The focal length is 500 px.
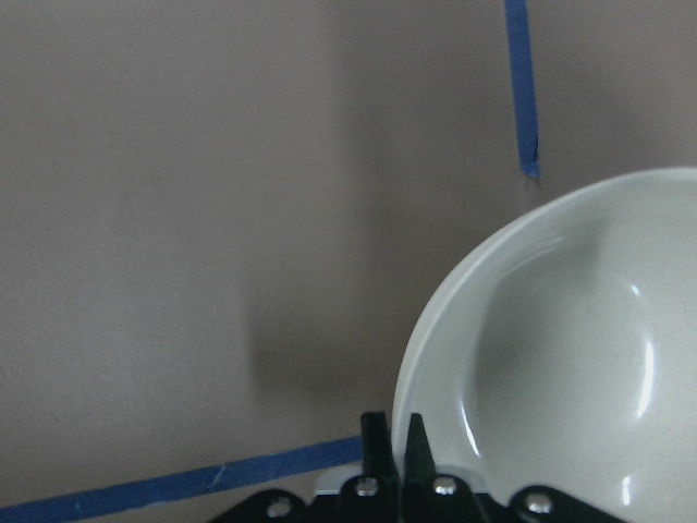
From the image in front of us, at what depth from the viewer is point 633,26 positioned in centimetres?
21.5

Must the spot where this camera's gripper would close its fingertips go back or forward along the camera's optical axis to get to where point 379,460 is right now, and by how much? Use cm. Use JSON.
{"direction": "back", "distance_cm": 3.2}

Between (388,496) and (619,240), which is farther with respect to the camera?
(619,240)

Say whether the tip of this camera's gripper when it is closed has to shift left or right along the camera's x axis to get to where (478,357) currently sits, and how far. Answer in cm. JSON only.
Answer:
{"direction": "right", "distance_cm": 4.0}

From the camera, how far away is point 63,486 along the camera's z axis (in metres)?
0.177

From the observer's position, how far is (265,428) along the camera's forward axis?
0.623 ft

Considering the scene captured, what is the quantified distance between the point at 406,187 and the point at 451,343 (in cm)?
6.6

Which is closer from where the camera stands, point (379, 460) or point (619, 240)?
point (379, 460)

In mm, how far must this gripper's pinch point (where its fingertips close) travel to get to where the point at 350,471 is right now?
40

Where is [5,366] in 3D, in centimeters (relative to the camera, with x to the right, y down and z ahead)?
(-11.8, 3.5, 17.3)

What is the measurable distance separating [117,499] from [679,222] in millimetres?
236

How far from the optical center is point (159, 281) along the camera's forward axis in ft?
0.594

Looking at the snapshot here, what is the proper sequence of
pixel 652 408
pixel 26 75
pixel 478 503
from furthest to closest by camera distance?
pixel 652 408 > pixel 26 75 > pixel 478 503

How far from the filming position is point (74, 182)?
0.175 metres

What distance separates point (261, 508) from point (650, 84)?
0.225 m

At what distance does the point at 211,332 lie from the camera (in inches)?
7.29

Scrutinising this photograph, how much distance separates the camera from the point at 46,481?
17.6 centimetres

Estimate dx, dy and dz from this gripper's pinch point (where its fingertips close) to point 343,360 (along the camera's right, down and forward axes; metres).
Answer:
(-0.015, -0.020, 0.034)

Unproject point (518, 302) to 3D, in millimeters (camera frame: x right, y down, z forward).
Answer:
(69, 16, 209)

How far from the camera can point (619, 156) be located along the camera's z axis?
0.705ft

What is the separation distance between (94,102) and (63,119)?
0.012 m

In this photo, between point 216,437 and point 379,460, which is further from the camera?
point 216,437

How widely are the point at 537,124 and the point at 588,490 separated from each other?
0.150 metres

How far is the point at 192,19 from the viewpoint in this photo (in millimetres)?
181

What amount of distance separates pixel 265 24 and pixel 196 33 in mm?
25

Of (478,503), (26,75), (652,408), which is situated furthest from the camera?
(652,408)

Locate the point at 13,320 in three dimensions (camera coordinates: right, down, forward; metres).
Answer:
(-0.116, 0.020, 0.173)
